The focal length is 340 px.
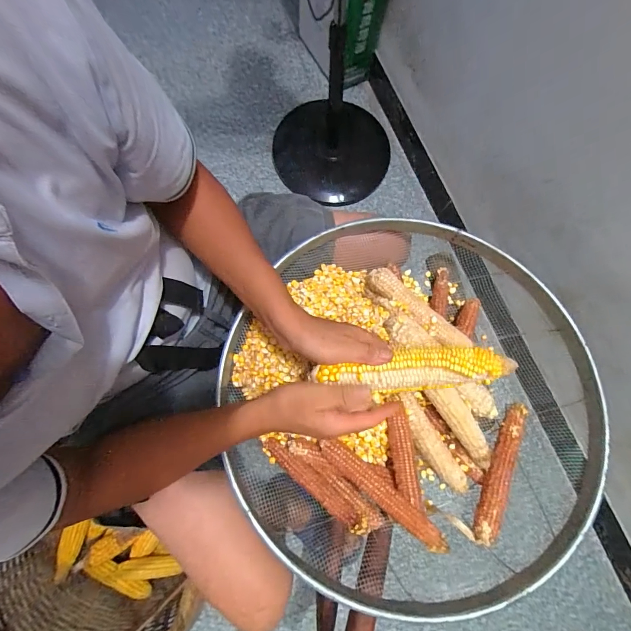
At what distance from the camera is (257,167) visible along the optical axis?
101.9 cm

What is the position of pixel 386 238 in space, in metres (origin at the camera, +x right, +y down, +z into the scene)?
(0.116, -0.126, 0.555)

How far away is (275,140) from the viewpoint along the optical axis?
1.027 m

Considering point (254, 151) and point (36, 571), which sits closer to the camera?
point (36, 571)

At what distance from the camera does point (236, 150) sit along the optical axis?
1007mm

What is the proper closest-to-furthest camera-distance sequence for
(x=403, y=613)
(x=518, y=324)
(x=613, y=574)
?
(x=403, y=613)
(x=518, y=324)
(x=613, y=574)

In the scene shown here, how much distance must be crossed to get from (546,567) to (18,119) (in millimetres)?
619

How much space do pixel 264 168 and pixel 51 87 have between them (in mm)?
906

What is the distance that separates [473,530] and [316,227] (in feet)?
1.540

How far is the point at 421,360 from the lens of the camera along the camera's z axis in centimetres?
39.0

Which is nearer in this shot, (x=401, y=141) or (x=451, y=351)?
(x=451, y=351)

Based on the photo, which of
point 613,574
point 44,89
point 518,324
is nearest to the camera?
point 44,89

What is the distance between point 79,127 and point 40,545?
2.820ft

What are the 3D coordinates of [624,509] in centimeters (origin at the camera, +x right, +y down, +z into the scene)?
(68.0, 42.7, 75.0)

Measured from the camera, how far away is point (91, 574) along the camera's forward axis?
0.707m

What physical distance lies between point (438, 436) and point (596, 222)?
50.4 cm

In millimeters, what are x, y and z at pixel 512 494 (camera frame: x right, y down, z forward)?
(514, 469, 892)

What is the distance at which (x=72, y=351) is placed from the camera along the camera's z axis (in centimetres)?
26.8

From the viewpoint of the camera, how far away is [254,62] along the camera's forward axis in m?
1.061

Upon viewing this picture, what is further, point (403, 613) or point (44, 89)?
point (403, 613)

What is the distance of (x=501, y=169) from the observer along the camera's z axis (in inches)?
30.63

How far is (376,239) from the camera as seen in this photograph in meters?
0.554

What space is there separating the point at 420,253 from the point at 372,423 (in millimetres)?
746
